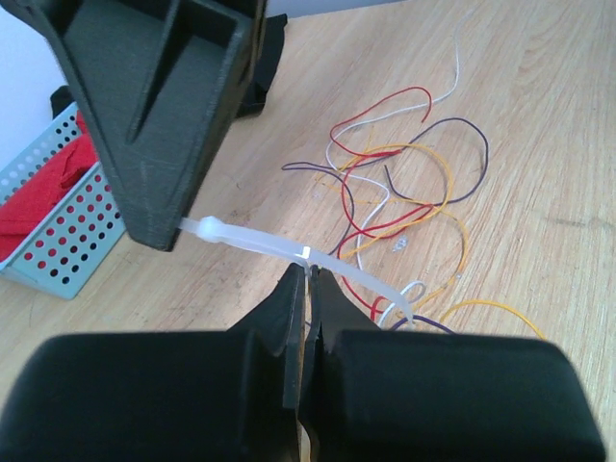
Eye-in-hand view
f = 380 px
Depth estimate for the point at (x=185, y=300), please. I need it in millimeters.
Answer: Approx. 349 millimeters.
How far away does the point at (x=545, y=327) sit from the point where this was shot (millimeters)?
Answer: Approx. 229 millimeters.
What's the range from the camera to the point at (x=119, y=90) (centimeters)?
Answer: Approx. 12.4 centimeters.
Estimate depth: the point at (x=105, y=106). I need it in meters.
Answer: Approx. 0.122 meters.
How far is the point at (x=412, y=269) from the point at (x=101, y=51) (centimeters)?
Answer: Approx. 23.7 centimeters.
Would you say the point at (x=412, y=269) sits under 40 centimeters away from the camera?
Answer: Yes.
